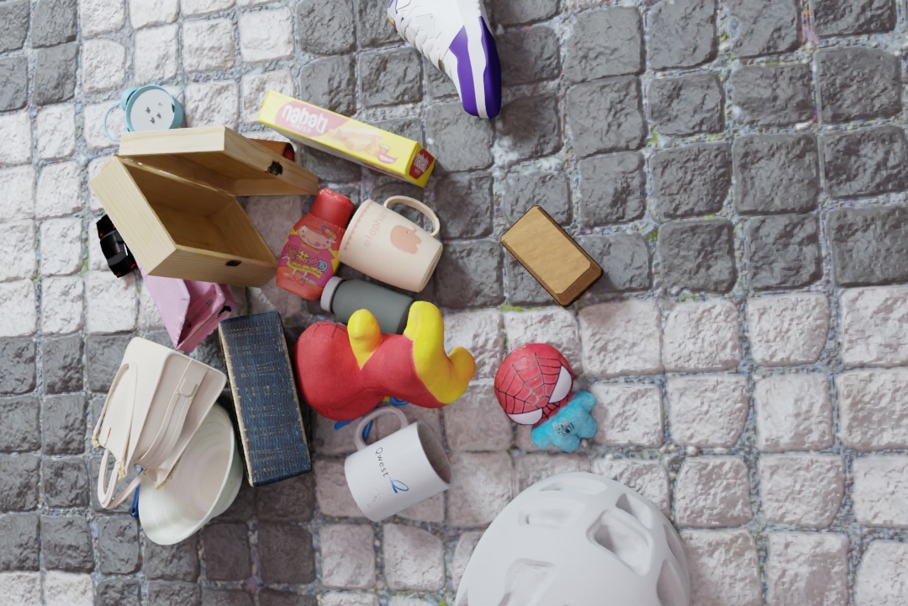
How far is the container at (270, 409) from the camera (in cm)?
90.7
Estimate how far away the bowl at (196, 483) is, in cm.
93.8
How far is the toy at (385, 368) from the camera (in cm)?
86.2
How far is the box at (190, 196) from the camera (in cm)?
88.5
